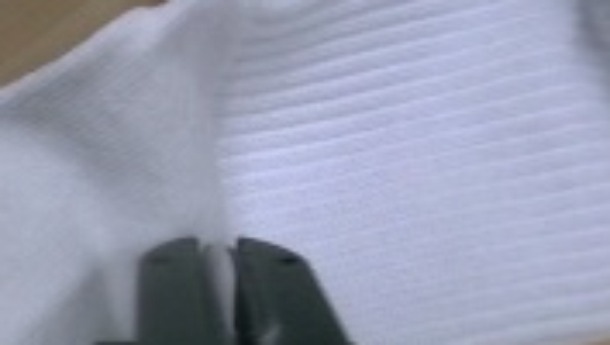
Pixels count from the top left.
- What's the camera's distance to the point at column 473, row 1? In centimeters, please. Digits only.
= 13.8
- What's the camera's distance to the ribbed cuff @ column 466, row 167? In centimeters, please. Digits only.
= 13.0
- What's the camera's distance to the point at column 453, row 181? In centimeters, please. Digits only.
= 12.6
- What's the camera's distance to the point at column 422, row 74? In centimeters, please. Digits only.
= 12.4
